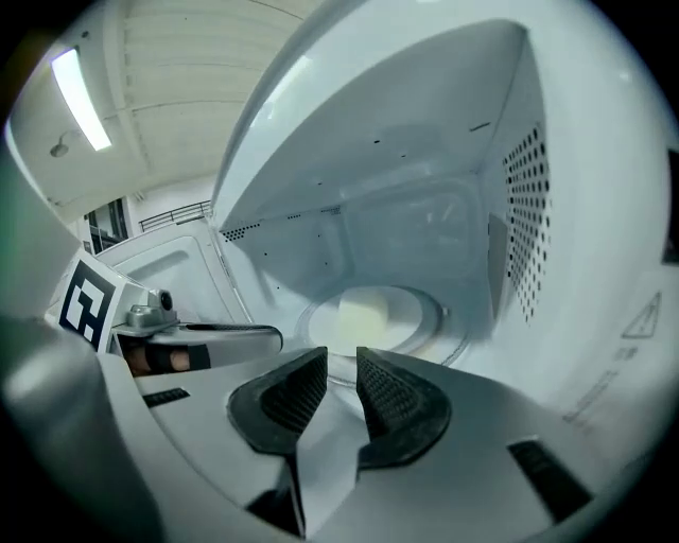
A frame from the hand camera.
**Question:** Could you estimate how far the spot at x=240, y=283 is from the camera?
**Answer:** ~213 millimetres

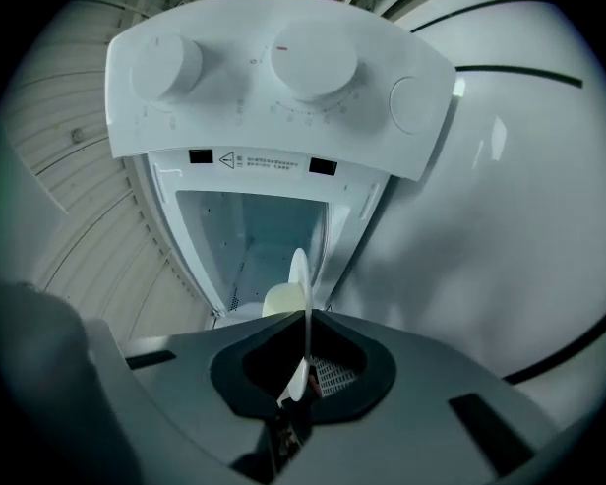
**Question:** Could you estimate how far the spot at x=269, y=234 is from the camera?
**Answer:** ~460 millimetres

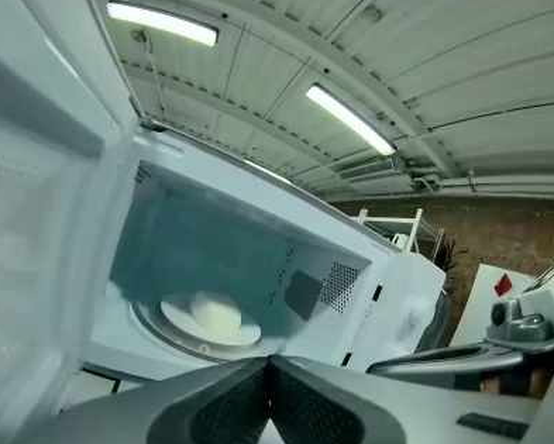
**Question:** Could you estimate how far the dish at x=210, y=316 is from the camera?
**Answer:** ~250 millimetres

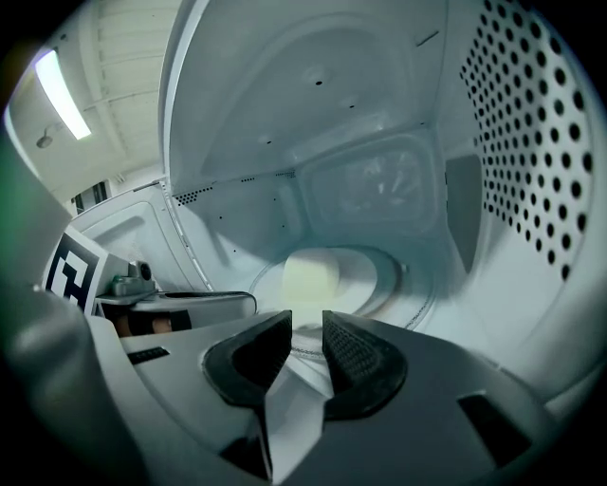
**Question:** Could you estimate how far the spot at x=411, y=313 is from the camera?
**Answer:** ~102 millimetres

